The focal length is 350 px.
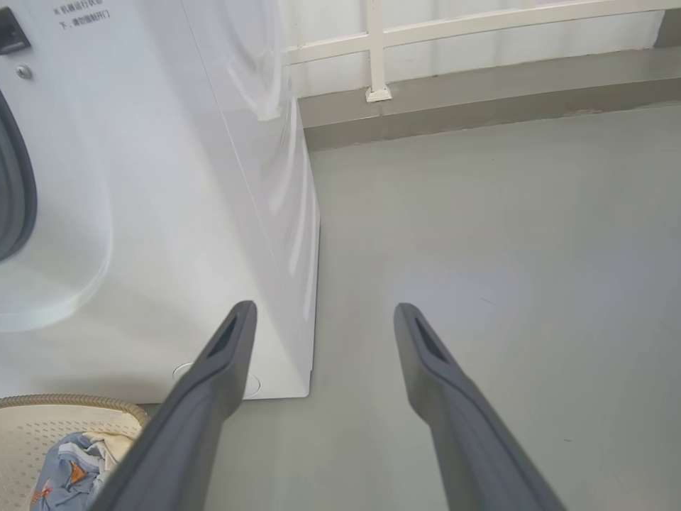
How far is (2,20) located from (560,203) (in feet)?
2.54

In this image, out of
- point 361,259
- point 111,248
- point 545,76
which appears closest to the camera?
point 111,248

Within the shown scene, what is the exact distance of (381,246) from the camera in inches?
25.71

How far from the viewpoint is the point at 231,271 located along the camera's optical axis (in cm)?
27.7

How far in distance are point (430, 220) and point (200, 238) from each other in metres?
0.52

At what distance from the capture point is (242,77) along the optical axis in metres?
0.28

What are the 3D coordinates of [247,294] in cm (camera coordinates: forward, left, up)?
(29.6, 8.0, -3.4)

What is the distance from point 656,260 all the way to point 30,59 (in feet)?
2.48

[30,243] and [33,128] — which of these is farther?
[30,243]

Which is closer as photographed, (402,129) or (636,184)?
(636,184)

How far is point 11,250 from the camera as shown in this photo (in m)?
0.28

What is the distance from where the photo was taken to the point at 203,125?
20.3 cm

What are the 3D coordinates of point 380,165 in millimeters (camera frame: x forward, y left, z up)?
(854, -98, 220)

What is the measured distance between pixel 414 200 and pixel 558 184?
27.6 cm

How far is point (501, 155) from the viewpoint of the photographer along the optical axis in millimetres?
805

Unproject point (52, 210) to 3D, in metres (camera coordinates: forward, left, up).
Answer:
(0.253, 0.228, 0.036)

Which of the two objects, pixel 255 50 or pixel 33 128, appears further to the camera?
pixel 255 50

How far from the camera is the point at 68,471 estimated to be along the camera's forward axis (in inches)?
14.94

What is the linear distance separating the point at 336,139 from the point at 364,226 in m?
0.34

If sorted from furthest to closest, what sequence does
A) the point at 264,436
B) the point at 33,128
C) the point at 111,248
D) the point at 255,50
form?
the point at 264,436
the point at 255,50
the point at 111,248
the point at 33,128

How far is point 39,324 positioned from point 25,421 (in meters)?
0.16

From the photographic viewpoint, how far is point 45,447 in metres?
0.41

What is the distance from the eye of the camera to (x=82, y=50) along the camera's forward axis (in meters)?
0.16
